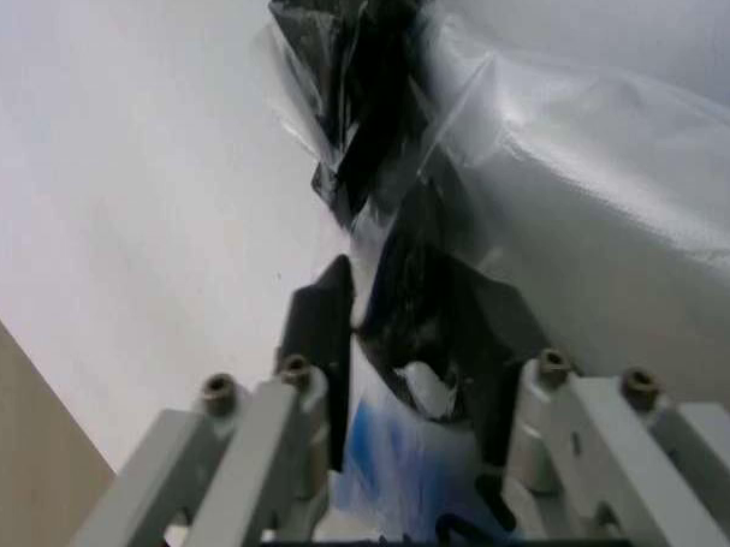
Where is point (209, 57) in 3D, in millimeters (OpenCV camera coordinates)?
(-81, -85, 201)

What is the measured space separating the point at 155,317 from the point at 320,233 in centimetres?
22.2

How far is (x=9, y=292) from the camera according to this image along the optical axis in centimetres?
54.6

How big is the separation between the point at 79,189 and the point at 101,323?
14.6 centimetres

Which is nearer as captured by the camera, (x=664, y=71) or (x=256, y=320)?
(x=664, y=71)

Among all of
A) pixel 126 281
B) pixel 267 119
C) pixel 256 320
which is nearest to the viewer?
pixel 267 119

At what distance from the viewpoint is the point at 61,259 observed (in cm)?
40.2

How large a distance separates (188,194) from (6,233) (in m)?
0.375

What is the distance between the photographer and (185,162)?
243 millimetres

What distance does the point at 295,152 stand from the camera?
199mm

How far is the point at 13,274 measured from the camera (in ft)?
1.645

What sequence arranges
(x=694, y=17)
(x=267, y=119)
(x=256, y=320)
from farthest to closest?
(x=256, y=320), (x=267, y=119), (x=694, y=17)

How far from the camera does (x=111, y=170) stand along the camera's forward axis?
289 mm

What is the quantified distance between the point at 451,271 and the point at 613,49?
0.240 feet

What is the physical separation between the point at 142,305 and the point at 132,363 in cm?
9.9

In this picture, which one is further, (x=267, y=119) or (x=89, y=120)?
(x=89, y=120)

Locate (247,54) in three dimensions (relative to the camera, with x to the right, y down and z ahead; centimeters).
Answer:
(-5.8, -8.0, 18.9)

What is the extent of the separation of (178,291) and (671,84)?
315 millimetres

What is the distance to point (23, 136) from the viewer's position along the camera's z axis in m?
0.334

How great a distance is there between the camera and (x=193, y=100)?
0.720ft

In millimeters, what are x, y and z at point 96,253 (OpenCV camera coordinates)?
(-253, -14, 356)

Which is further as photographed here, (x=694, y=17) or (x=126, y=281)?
(x=126, y=281)

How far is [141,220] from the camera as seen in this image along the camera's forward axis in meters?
0.297
